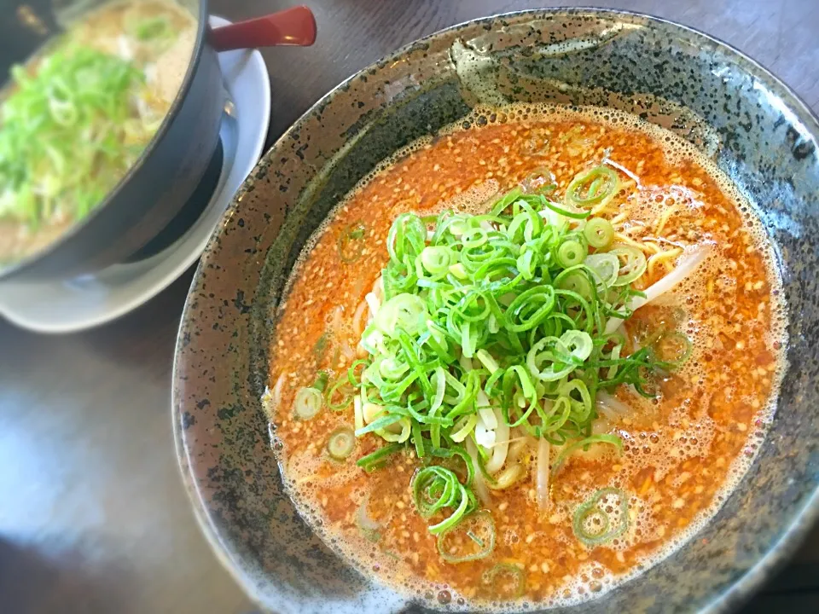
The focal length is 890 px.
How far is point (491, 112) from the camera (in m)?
0.346
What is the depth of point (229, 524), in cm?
28.4
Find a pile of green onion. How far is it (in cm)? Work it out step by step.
Pixel: (496, 344)
Edges: (415, 501), (606, 170)
Span in the image = √((606 - 415)² + (501 - 170)²) = 382 px
Real span ≈ 12.4 cm
Distance = focal length × real span / span in the image = 890 × 12.4 / 382 = 28.9 cm
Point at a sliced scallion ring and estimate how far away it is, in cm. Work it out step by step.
Pixel: (601, 517)
Edges: (580, 541), (625, 494)
Span in the image = √((625 - 580)² + (541 - 494)²) = 65 px
Real span ≈ 2.0 cm
Distance = focal length × real span / span in the image = 890 × 2.0 / 65 = 27.4 cm
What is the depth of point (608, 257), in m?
0.298
